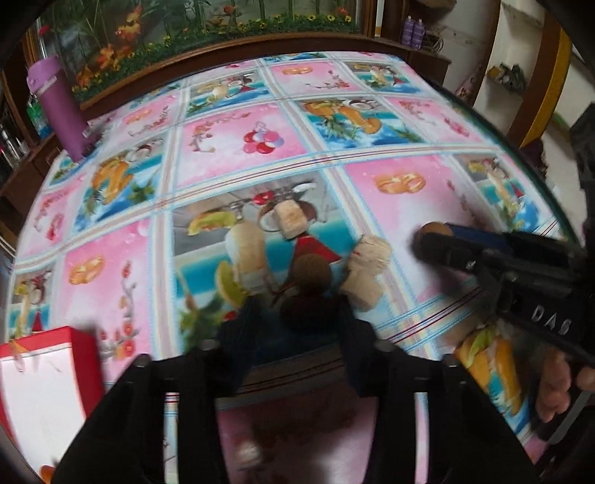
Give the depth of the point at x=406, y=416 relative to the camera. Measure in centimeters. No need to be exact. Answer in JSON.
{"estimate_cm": 4}
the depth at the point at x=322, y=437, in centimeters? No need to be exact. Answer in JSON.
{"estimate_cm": 9}
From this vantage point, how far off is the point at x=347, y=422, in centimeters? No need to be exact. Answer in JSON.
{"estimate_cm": 9}
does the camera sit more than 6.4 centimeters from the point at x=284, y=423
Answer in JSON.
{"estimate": true}
